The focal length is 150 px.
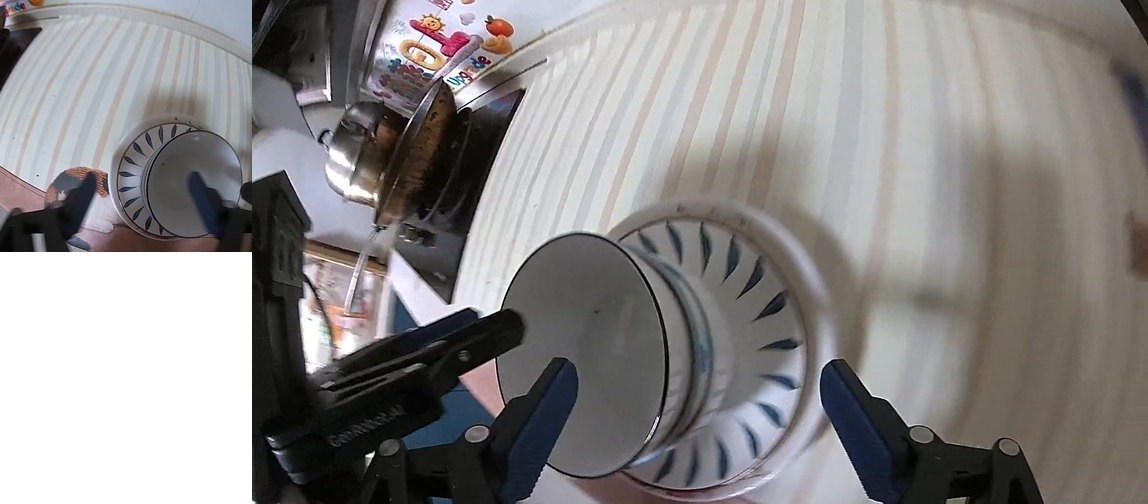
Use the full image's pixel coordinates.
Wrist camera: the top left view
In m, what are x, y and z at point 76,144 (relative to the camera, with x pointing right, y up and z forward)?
(-0.091, -0.033, 0.267)

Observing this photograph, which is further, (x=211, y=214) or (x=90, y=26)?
(x=90, y=26)

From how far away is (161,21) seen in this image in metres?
0.340

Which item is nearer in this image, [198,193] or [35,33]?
[198,193]

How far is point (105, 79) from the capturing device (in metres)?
0.305

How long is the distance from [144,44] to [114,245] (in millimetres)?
432

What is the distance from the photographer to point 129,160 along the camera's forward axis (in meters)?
0.220

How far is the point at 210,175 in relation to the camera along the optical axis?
16.1 centimetres

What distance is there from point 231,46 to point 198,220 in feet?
1.454

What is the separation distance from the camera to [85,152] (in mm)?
263

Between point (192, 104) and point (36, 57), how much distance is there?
16.00 inches

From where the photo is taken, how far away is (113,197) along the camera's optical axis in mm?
200

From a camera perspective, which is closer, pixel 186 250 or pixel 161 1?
pixel 186 250

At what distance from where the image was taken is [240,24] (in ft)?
0.807

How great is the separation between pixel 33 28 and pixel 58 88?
1.044 ft

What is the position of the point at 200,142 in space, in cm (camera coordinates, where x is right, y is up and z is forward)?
(8.0, -1.7, 14.9)

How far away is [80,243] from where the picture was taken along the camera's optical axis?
212 mm
